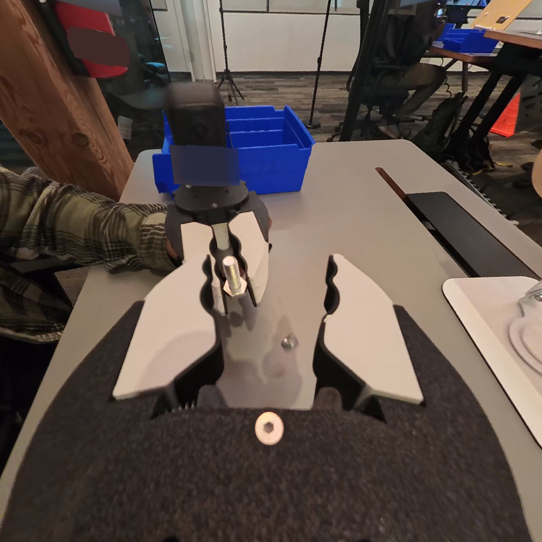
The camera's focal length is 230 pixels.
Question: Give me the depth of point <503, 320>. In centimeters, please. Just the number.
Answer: 30.8

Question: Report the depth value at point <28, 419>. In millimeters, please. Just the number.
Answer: 229

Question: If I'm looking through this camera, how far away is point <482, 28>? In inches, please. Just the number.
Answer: 70.5

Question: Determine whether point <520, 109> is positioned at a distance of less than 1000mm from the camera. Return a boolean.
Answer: False

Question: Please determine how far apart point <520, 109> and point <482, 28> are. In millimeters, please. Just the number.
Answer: 699

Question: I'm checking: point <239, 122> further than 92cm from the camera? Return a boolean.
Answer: False

